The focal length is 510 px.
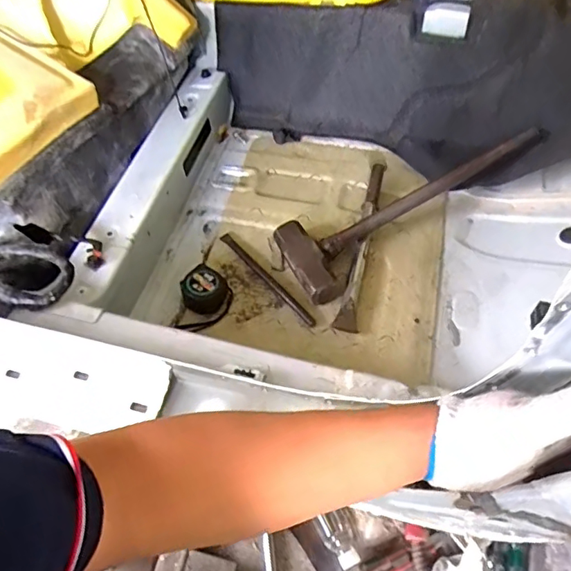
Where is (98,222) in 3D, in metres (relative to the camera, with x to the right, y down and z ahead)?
(-0.272, -0.092, 0.729)

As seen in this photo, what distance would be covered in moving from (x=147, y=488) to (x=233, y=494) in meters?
0.06

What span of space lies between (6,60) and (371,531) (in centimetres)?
96.1

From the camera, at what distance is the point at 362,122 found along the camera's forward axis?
0.92 m

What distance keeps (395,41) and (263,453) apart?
724 millimetres

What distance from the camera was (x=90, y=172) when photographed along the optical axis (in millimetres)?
775

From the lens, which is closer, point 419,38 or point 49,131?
point 49,131

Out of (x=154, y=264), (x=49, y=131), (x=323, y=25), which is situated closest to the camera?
(x=49, y=131)

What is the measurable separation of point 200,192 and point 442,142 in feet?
1.37

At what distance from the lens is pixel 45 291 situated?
62.5cm

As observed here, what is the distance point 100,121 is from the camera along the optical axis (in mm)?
756

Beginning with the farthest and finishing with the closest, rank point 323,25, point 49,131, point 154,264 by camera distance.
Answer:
1. point 323,25
2. point 154,264
3. point 49,131

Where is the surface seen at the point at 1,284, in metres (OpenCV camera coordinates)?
(-0.347, -0.002, 0.610)

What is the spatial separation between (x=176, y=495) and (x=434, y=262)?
553 millimetres

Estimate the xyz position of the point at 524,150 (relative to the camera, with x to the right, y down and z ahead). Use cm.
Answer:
(36.7, -20.7, 78.8)

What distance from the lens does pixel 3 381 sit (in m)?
0.57

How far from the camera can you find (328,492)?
37.3cm

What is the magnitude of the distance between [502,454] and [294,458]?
0.479 ft

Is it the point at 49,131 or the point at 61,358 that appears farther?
the point at 49,131

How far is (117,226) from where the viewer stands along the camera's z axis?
0.73 m

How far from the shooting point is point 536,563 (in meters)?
0.84

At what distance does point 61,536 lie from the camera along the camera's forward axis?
25.9cm

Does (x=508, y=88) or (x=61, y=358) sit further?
(x=508, y=88)
